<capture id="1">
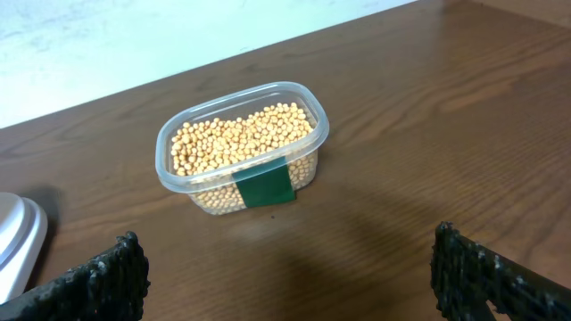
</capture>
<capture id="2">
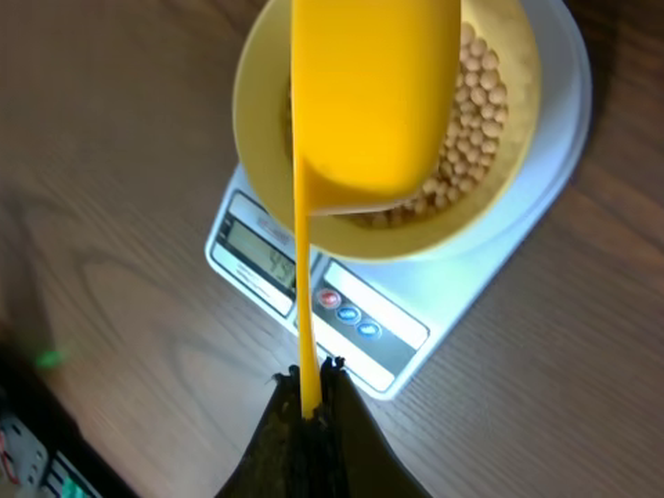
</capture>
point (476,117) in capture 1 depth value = 323 millimeters
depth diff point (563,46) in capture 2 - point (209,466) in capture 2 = -168 millimeters
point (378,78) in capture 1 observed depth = 420 millimeters
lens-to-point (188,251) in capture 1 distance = 268 millimeters
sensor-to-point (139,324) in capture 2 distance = 353 millimeters
